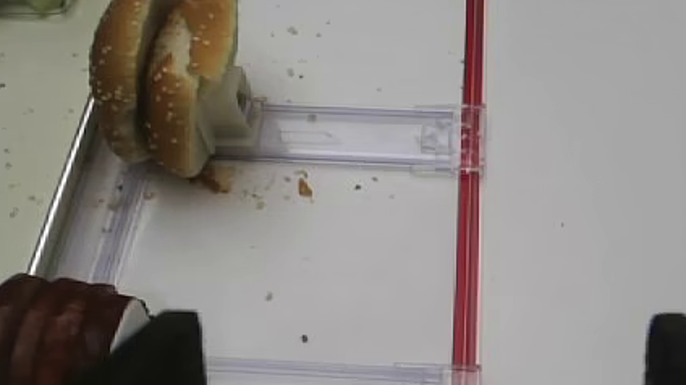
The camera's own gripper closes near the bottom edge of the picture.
How far apart sideways are the gripper tips and the meat patties, and in what direction?
A: left 13.0 cm
B: right 13.0 cm
A
How far ahead along the tool axis is the meat patties from the TCP?
A: 13.0 cm
B: 26.4 cm
C: 53.6 cm
D: 6.4 cm
A
